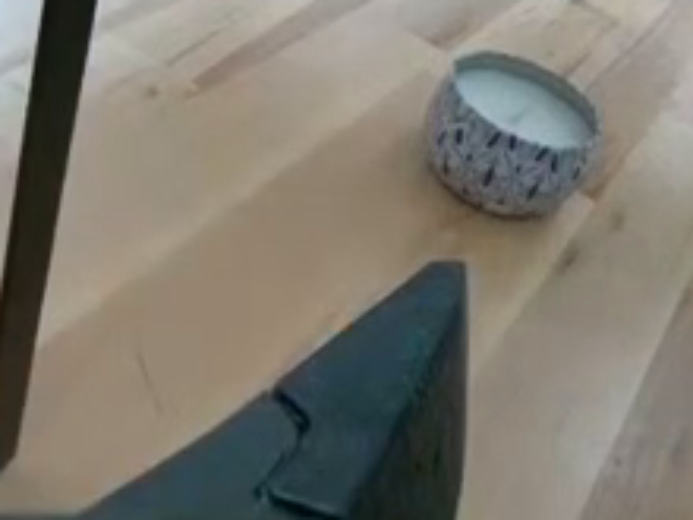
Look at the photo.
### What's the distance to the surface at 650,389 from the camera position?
12.4 in

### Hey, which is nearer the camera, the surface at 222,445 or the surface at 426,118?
the surface at 222,445

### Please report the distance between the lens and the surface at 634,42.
20.2 in

